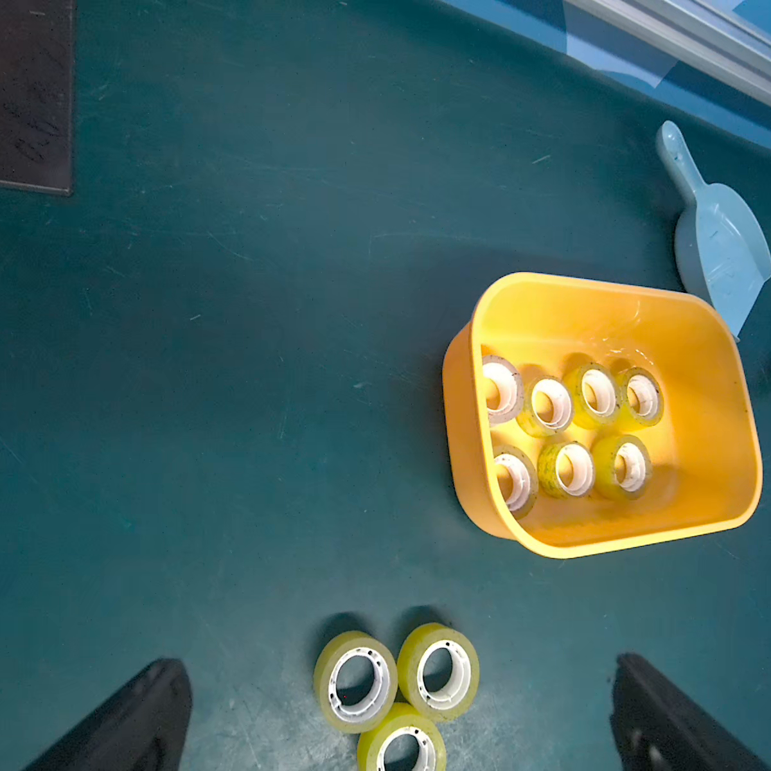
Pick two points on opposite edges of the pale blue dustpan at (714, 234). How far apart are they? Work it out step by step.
Physical size ≈ 19.5 cm
Edge pixels: (675, 125), (745, 320)
Apparent size = √((745 − 675)² + (320 − 125)²) = 207 px
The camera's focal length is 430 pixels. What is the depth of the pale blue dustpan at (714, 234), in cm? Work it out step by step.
Distance from the camera = focal length × physical size / apparent size = 430 × 19.5 / 207 = 40.5 cm
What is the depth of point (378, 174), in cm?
31.6
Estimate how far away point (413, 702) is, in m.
0.245
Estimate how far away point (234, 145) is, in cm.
27.9
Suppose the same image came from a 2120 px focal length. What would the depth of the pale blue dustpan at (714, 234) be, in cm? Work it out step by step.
Distance from the camera = focal length × physical size / apparent size = 2120 × 19.5 / 207 = 199.7 cm
